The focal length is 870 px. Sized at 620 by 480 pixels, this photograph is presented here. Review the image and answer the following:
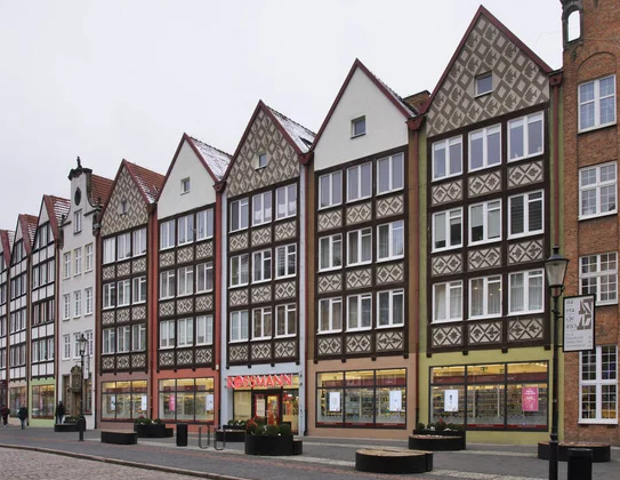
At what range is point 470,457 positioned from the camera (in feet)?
82.1

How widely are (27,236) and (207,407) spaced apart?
2931cm

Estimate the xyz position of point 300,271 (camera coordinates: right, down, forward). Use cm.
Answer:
(-42, 144, 3986)

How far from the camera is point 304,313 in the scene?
129 ft

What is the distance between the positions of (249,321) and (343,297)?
21.8 ft

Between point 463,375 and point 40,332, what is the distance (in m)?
38.6

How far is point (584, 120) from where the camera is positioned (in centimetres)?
3037

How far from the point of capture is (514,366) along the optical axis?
31.4 meters

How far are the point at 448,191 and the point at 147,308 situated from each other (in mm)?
21766

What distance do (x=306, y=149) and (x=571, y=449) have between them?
26.8 m

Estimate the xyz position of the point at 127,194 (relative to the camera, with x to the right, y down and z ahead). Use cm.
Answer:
(-1100, -272, 5237)

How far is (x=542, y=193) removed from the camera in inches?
1222

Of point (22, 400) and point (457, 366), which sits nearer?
point (457, 366)

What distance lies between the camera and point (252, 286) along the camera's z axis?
1673 inches

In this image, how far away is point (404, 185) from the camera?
3566cm

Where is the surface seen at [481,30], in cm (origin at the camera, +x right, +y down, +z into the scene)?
(660, -807, 3360)

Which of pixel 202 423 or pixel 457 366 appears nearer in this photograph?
pixel 457 366

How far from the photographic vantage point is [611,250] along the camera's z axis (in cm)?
2917

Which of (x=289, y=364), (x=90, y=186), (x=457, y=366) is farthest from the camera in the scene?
(x=90, y=186)

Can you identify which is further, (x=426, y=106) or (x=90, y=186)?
(x=90, y=186)

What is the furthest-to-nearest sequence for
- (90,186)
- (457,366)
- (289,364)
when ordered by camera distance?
(90,186) → (289,364) → (457,366)

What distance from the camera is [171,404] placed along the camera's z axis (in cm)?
4695

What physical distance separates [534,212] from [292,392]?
48.7ft
